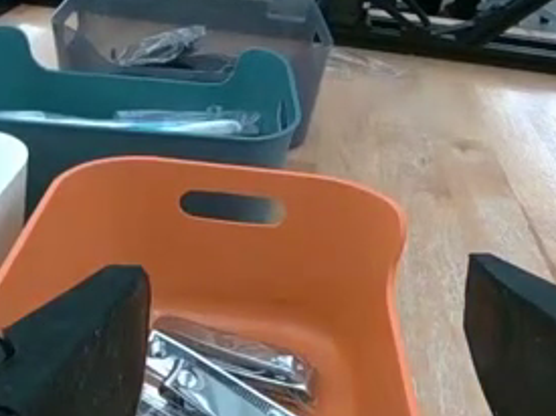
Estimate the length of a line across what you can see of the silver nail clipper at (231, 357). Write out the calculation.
Physical size ≈ 6.3 cm
Edges: (173, 338), (310, 383)
Apparent size = √((310 - 173)² + (383 - 338)²) = 144 px
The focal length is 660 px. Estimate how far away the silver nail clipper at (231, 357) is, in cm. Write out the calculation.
Depth = focal length × physical size / apparent size = 660 × 6.3 / 144 = 28.9 cm
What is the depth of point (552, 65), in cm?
71.7
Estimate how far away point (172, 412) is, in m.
0.26
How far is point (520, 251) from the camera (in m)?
0.40
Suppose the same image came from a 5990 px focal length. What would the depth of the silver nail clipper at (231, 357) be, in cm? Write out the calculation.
Depth = focal length × physical size / apparent size = 5990 × 6.3 / 144 = 262.1 cm
